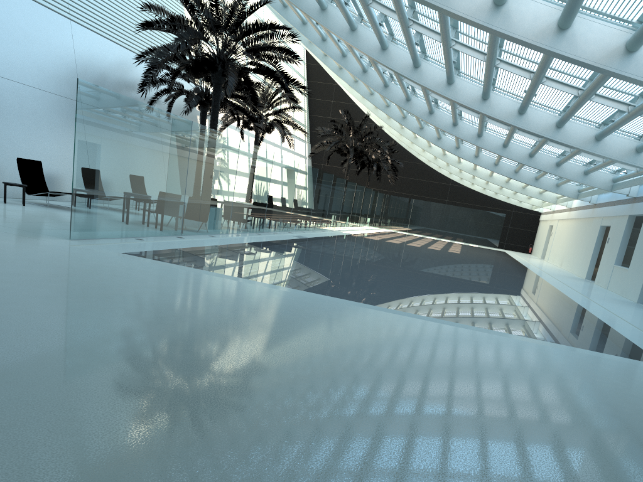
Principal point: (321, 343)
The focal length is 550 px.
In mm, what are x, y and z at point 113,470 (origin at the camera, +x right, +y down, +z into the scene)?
(-987, 607, 2604)

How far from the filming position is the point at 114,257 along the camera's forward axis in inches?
338

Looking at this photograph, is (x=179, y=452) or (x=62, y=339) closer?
(x=179, y=452)

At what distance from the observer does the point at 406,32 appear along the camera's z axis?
11286mm

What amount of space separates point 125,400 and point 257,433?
870mm

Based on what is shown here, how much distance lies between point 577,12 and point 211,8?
38.7 feet

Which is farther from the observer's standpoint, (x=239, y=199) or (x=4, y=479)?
(x=239, y=199)

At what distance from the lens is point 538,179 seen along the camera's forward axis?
79.6 ft

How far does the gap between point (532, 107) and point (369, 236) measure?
53.1 feet

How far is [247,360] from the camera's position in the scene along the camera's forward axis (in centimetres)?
460

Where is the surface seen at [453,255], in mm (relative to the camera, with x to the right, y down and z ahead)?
(6102, -4051, 25272)

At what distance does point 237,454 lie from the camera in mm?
2960

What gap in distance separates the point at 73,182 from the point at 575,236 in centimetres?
2495

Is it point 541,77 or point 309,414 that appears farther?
point 541,77

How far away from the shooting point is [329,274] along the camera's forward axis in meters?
11.2

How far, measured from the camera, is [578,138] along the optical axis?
1324 cm

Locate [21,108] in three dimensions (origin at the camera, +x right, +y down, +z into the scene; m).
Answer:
(-8.73, -6.82, 15.90)

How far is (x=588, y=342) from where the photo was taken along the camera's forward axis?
8.48m

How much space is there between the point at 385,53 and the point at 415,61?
1.07m

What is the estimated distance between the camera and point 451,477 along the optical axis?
123 inches

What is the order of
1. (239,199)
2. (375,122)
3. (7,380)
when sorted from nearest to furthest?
(7,380)
(239,199)
(375,122)

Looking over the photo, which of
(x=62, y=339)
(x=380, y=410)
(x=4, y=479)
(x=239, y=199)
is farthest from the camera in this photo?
(x=239, y=199)

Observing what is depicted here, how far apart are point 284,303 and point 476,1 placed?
5156mm
